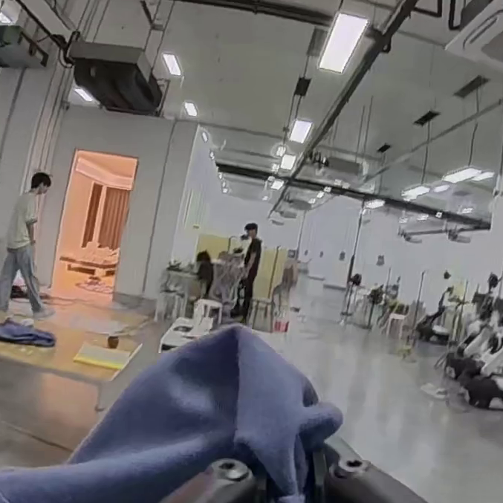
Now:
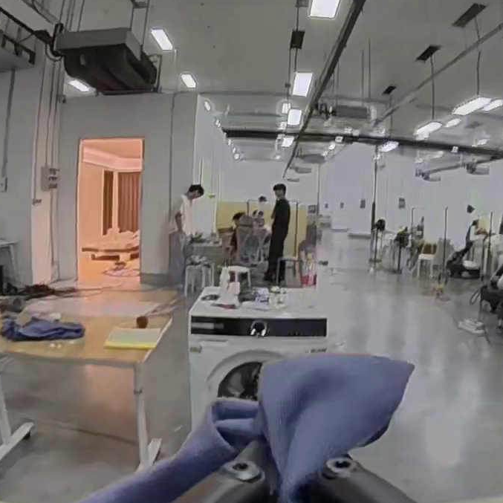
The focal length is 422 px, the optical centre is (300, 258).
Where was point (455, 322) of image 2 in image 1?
[418, 385]
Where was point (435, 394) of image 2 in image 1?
[391, 452]
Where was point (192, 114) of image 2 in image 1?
[189, 143]
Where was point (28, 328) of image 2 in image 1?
[2, 328]
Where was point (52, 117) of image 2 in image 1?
[53, 122]
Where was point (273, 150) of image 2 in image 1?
[262, 190]
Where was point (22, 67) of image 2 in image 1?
[33, 67]
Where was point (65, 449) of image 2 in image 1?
[19, 452]
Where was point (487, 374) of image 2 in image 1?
[443, 438]
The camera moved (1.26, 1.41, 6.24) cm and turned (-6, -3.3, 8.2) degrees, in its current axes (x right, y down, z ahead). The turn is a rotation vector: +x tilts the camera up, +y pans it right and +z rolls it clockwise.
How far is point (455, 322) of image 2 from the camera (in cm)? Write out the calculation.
In image 1: (418, 385)
Lens distortion: too large to triangulate
Depth ≈ 501.5 cm
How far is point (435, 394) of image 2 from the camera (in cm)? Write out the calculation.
In image 1: (391, 452)
Lens distortion: too large to triangulate
Depth ≈ 299.9 cm
